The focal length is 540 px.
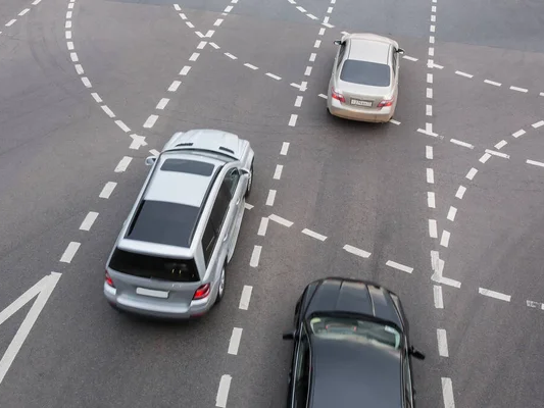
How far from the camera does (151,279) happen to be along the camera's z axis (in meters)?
8.20

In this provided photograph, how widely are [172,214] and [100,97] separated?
7361 millimetres

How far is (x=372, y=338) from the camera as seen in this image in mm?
7688

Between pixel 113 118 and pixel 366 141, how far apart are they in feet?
21.2

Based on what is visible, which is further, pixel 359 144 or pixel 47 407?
pixel 359 144

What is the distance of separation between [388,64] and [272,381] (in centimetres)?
940

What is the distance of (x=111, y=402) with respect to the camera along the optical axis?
792 cm

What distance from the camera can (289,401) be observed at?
7.34 m

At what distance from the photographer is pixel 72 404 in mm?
7848

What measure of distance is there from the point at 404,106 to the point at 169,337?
9.54 metres

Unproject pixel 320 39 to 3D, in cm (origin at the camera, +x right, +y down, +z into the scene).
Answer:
(163, -550, 1816)

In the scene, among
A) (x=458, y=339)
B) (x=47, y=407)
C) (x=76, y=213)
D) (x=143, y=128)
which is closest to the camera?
(x=47, y=407)

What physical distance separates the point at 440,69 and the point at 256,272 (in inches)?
407

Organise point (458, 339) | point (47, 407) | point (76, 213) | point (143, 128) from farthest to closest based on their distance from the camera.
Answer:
1. point (143, 128)
2. point (76, 213)
3. point (458, 339)
4. point (47, 407)

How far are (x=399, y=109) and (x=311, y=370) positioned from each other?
957cm

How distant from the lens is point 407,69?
1682cm

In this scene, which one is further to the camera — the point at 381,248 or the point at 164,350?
the point at 381,248

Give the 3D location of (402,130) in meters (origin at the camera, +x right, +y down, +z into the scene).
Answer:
(3.40, -1.93, 14.19)

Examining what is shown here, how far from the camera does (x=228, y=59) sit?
16.7 metres

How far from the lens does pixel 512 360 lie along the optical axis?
8.91 m

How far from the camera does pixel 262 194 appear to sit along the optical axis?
11.9 m

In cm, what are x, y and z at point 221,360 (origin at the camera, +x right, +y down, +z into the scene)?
(-79, 247, 858)

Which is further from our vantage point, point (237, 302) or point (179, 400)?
point (237, 302)
